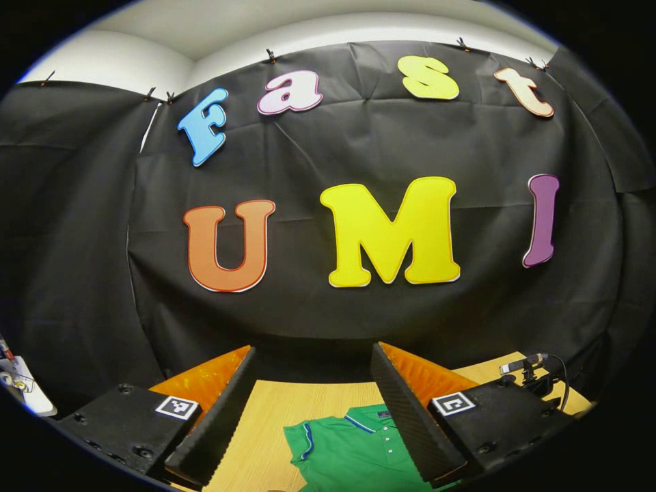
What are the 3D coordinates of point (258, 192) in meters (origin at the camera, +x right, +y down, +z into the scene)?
(-0.194, -0.173, 0.580)

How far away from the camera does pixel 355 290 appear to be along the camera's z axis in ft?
1.736

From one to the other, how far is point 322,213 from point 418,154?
1.018 feet

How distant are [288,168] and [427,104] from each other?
0.477m

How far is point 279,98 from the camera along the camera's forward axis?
22.01 inches

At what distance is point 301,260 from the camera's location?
55.1 centimetres

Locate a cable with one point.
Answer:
(566, 380)

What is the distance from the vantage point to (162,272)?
582 mm

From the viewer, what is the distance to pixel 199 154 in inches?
24.20

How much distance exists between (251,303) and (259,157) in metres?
0.482

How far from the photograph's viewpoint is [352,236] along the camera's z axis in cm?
52.4

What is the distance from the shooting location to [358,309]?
528mm

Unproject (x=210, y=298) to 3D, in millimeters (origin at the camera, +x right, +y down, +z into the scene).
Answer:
(-348, 180, 569)

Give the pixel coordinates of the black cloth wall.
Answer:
[357,171]

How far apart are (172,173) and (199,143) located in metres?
0.158

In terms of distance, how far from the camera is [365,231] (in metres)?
0.518
